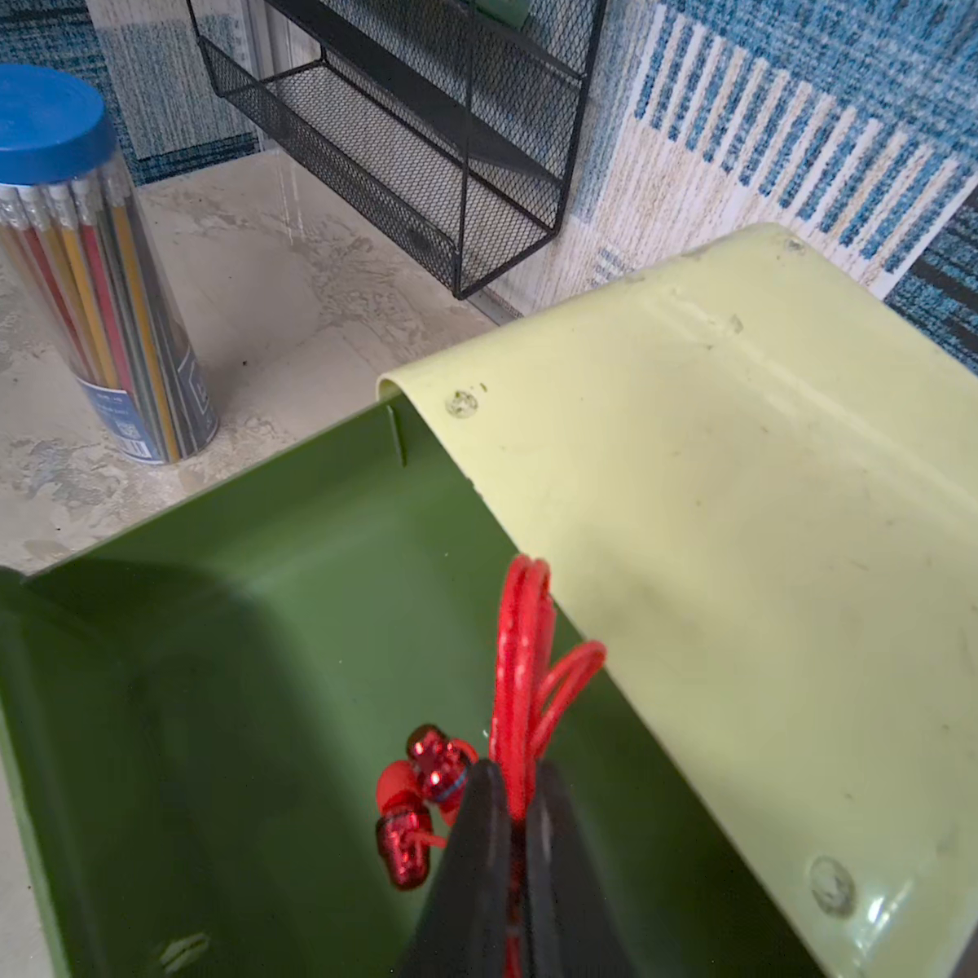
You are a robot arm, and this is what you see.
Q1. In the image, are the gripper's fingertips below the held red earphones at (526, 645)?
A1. yes

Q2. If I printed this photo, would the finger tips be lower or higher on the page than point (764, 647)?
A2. lower

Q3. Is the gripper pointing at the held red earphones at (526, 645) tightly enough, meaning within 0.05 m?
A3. yes

